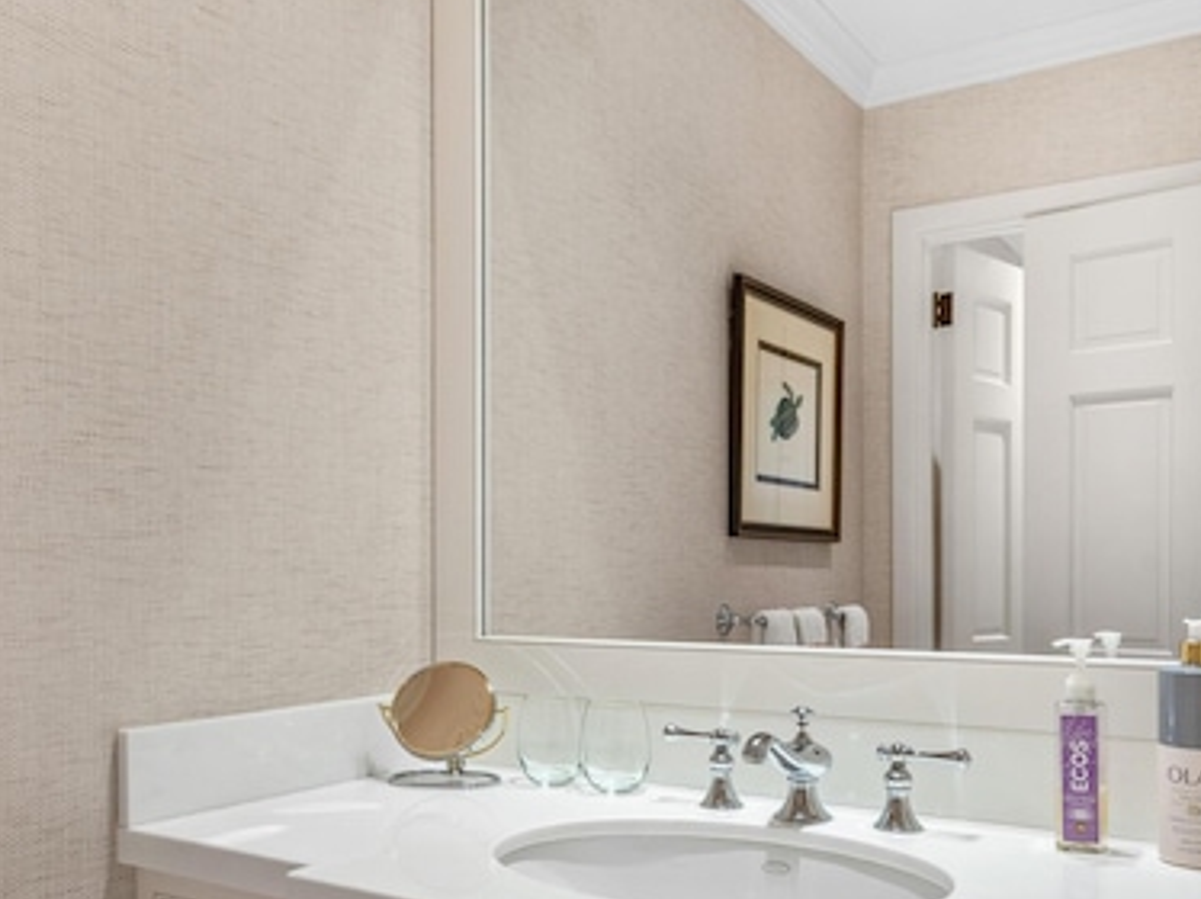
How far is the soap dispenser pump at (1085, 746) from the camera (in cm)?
112.9
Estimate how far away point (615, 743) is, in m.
1.417
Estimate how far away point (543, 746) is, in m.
1.474
